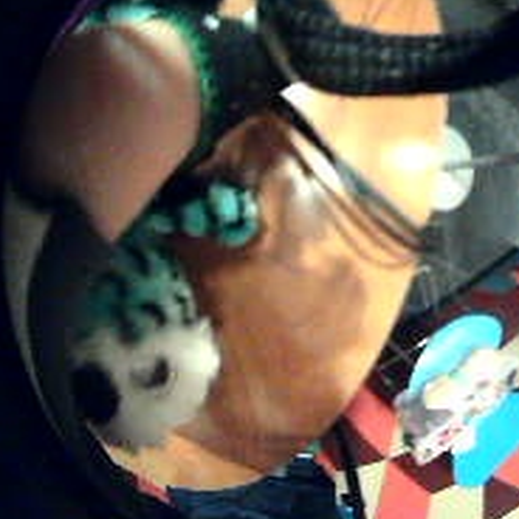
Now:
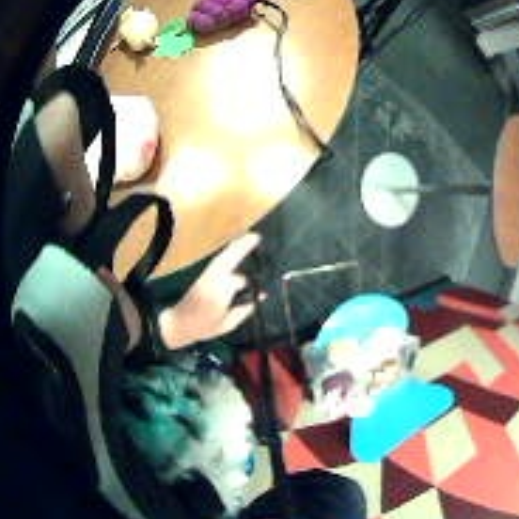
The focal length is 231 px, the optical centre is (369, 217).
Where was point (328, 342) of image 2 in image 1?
[422, 384]
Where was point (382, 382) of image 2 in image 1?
[479, 407]
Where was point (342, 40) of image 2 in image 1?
out of view
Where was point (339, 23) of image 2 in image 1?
out of view
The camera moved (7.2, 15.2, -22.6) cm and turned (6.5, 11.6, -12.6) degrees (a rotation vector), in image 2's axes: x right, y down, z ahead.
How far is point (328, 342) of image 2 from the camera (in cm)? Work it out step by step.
In image 1: (422, 384)
Lens distortion: too large to triangulate
Estimated depth ≈ 76.2 cm
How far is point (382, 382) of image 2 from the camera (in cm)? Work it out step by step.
In image 1: (479, 407)
Lens distortion: too large to triangulate
Estimated depth ≈ 77.1 cm
